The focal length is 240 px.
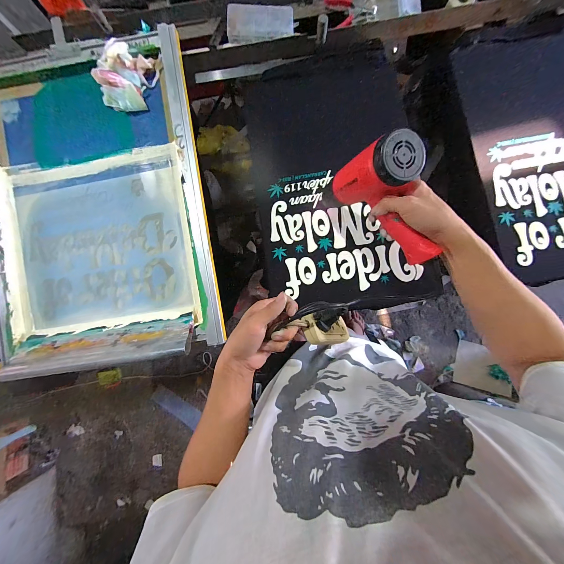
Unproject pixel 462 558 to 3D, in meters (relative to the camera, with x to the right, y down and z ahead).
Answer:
(0.108, 0.166, 0.145)

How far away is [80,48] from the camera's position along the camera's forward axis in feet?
1.983

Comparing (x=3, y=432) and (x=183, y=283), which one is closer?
(x=183, y=283)

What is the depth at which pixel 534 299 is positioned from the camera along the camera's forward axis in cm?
31.2

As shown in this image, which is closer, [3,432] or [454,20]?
[454,20]

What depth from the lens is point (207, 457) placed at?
0.336 meters

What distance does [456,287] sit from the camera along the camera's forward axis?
37.0 centimetres

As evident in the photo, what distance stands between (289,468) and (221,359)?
0.529 ft

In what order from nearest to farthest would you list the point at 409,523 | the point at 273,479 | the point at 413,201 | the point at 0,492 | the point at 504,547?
the point at 504,547 < the point at 409,523 < the point at 273,479 < the point at 413,201 < the point at 0,492

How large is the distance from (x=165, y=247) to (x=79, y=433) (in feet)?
5.154

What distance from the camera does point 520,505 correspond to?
0.517 feet

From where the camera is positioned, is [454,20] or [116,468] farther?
[116,468]

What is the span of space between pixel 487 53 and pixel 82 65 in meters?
1.052

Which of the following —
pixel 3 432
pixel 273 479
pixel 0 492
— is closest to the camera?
pixel 273 479

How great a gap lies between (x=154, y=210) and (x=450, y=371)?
1670 mm

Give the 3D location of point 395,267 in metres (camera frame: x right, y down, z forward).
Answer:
(0.273, -0.034, 0.579)

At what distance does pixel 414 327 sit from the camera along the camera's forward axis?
1.421m

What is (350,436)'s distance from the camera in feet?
0.864

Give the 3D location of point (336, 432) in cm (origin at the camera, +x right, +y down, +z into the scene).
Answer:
(6.1, 16.9, 27.0)

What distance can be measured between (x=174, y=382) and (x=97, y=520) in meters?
0.866

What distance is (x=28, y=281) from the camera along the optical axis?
2.014 ft

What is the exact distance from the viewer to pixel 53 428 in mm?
1469

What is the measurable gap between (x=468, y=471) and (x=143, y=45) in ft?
3.131
